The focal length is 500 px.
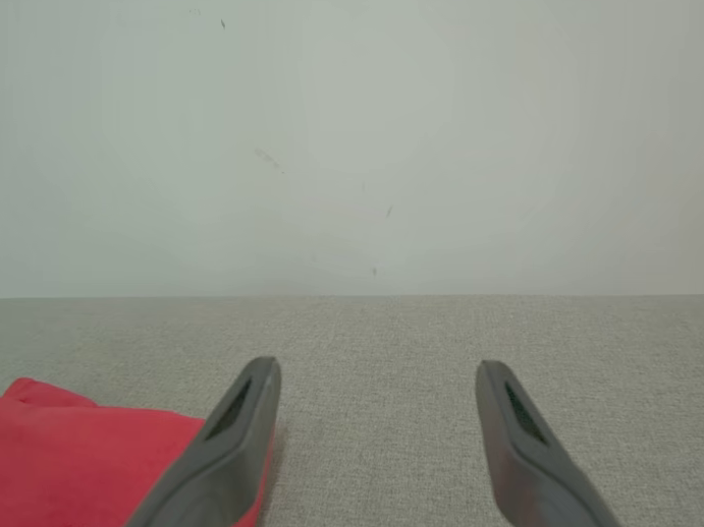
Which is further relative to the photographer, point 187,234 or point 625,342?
point 187,234

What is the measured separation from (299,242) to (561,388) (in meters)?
0.51

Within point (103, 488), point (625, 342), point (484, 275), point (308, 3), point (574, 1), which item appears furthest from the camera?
point (484, 275)

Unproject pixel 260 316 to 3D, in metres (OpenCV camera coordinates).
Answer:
(-0.084, 0.049, 0.460)

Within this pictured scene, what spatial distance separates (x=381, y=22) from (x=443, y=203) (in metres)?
0.23

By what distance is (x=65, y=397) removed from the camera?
32.6cm

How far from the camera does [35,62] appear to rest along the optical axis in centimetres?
72.5

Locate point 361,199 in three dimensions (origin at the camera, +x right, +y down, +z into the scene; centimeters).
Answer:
(1.3, -8.6, 71.1)

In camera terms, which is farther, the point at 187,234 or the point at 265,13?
the point at 187,234

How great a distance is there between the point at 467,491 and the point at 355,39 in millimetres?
547

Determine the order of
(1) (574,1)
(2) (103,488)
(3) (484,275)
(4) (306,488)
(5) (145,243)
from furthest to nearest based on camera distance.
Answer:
1. (5) (145,243)
2. (3) (484,275)
3. (1) (574,1)
4. (4) (306,488)
5. (2) (103,488)

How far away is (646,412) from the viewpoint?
287 millimetres

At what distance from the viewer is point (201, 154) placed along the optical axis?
2.394ft

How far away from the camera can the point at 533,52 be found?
598 millimetres

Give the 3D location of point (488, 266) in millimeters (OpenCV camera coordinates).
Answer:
(196, 3, 715)

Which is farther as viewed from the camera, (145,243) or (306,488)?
(145,243)

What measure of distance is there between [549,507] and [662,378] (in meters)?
0.31

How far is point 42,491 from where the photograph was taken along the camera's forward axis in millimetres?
225

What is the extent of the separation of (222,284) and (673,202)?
2.151 feet

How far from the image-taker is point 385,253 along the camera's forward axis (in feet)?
2.42

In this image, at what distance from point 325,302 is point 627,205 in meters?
0.43

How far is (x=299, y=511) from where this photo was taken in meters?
0.25

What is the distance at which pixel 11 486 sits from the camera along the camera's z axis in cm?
22.9
